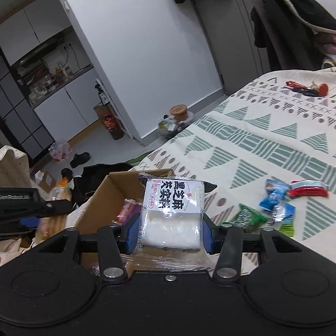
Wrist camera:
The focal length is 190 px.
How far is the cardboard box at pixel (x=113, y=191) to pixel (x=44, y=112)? 2.31 m
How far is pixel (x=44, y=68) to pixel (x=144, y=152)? 2.15 m
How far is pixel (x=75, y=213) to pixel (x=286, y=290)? 0.52 m
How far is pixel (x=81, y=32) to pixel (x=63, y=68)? 1.59 m
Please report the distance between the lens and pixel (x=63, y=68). 2.19 m
